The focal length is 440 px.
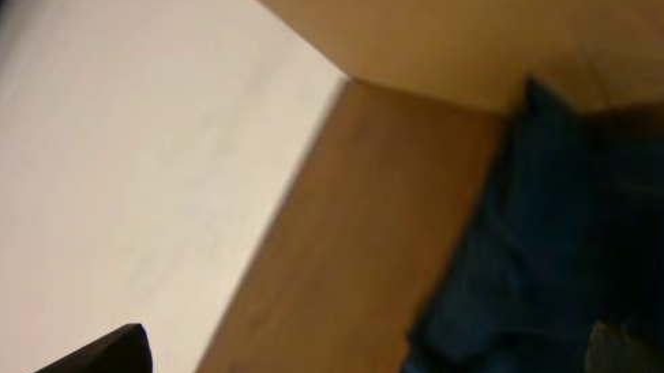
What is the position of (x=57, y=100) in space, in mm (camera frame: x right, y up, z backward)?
(-289, 91, -491)

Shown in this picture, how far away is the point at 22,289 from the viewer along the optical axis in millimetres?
516

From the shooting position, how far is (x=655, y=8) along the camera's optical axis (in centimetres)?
25.3

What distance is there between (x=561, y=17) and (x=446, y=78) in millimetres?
185

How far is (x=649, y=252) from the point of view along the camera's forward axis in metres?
0.319

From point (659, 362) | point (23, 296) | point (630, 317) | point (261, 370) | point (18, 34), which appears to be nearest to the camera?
point (659, 362)

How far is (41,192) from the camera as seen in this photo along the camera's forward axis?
500 millimetres

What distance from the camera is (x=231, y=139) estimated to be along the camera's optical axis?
0.618 m

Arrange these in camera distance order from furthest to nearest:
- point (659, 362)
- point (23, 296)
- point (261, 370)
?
point (261, 370) > point (23, 296) > point (659, 362)

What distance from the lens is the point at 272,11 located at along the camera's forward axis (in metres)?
0.590

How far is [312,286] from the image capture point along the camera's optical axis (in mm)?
583

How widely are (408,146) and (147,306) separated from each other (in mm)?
410

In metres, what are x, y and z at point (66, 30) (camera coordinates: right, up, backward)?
(-0.273, 0.161, -0.479)

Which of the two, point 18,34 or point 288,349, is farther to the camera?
point 288,349

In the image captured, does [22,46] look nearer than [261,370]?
Yes

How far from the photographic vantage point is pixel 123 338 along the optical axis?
90 mm

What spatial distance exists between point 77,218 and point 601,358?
22.22 inches

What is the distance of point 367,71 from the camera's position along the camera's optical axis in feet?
1.981

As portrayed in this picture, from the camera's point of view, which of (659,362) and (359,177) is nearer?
(659,362)

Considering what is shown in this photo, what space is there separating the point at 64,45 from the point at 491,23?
0.426m

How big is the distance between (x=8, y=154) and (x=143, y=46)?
178 mm

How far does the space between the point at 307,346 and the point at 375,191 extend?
214 millimetres

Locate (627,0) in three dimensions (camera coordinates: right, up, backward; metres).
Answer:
(0.180, 0.113, -0.256)
